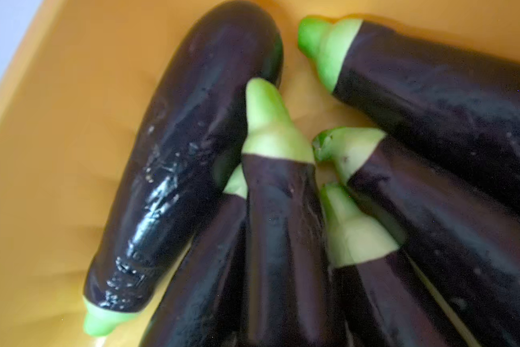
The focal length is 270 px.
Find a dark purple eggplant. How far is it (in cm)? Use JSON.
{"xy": [196, 339], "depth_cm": 8.5}
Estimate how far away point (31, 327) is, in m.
0.12
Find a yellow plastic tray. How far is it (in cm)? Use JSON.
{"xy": [87, 71], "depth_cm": 9.6}
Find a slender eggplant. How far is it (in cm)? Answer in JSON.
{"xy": [186, 151], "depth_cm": 10.1}
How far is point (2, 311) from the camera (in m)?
0.11
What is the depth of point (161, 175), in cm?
10.2
